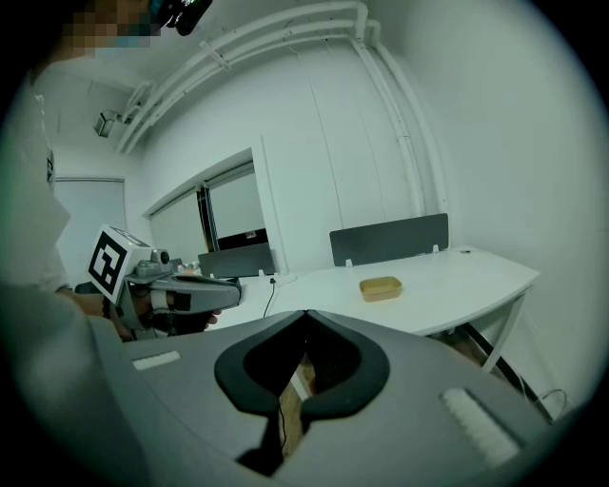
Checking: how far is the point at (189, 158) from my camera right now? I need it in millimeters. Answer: I'd estimate 1160 mm.
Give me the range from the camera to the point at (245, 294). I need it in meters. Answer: Maybe 0.807 m.
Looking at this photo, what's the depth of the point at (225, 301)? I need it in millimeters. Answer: 140 mm from the camera.
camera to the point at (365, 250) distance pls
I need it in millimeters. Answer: About 869 mm from the camera.
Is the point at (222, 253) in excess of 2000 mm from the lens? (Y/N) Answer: N
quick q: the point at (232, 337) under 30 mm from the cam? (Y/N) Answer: N
